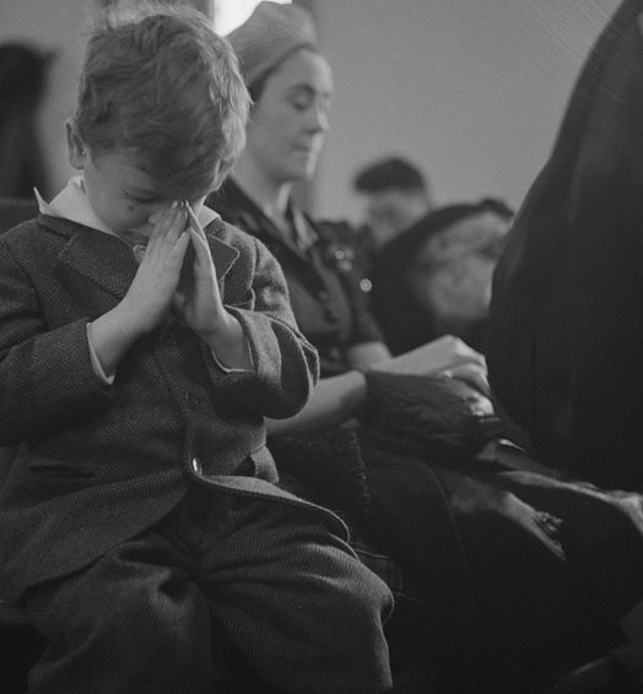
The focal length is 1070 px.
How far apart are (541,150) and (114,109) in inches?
24.8

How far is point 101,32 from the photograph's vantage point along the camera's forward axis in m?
1.54

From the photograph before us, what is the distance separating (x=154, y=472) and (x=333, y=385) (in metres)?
0.29

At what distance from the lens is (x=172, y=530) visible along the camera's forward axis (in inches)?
58.1

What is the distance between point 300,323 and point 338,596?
396 mm

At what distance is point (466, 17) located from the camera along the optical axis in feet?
5.23

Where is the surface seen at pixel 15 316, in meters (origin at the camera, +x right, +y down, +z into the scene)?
(-0.42, -0.04, 1.47)

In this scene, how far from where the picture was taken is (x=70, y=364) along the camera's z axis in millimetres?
1439

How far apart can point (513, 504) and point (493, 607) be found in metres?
0.15

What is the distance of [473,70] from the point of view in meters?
1.60

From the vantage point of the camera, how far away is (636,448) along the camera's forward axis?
1.60 metres

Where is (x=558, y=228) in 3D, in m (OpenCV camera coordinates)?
(0.36, -0.18, 1.60)

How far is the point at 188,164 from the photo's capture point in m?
1.49

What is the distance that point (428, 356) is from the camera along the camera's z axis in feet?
5.30

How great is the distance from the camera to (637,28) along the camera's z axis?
1.59 metres

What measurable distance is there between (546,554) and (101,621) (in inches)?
25.0

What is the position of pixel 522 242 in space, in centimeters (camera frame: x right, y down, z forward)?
(30, -16, 160)

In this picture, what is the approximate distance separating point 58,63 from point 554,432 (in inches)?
36.4
